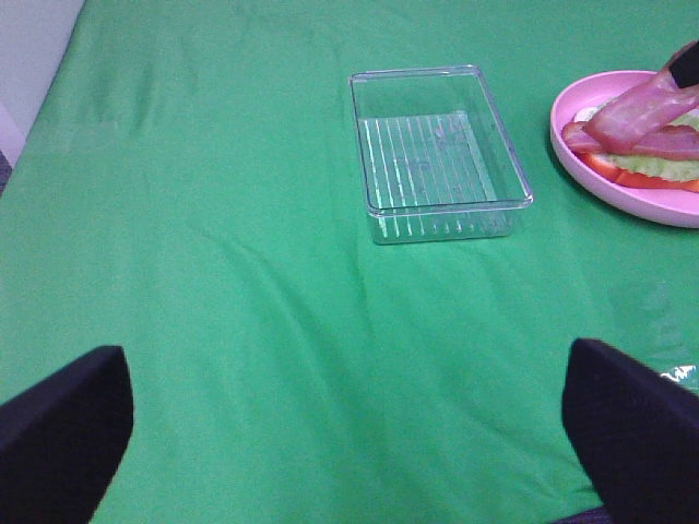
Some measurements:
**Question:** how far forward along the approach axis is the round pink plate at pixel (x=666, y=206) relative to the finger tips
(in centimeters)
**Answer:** 32.2 cm more.

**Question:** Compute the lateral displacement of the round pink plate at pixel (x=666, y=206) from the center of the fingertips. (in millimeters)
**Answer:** 267 mm to the right.

